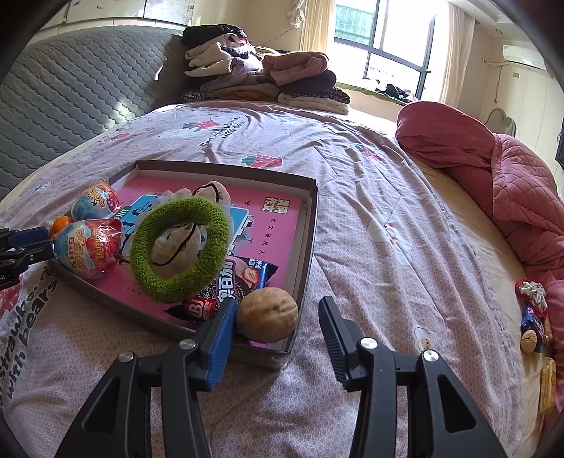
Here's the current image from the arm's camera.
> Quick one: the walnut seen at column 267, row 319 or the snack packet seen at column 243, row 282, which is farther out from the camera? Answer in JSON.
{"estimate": "snack packet"}
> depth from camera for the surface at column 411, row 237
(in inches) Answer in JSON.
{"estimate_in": 9.9}
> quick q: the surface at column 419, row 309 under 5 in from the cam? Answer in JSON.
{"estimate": false}
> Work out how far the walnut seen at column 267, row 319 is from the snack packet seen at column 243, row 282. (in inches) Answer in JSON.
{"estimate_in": 1.7}
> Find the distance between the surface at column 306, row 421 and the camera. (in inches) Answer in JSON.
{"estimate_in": 4.0}
